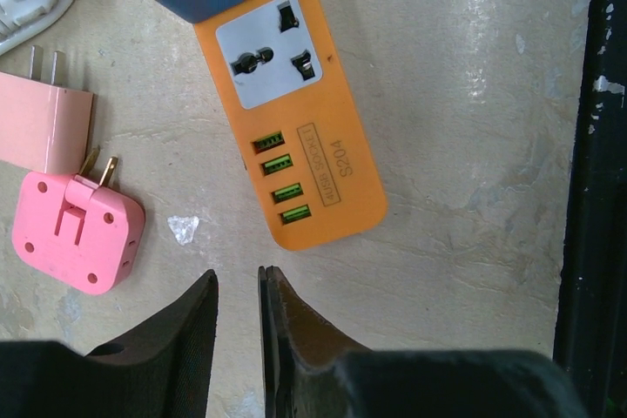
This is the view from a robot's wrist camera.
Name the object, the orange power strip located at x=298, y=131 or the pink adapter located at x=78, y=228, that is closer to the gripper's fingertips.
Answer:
the orange power strip
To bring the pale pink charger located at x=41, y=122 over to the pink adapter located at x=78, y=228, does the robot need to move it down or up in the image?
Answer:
down
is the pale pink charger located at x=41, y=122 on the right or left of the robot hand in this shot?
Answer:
left
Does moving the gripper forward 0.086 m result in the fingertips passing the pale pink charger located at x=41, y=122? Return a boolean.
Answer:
true
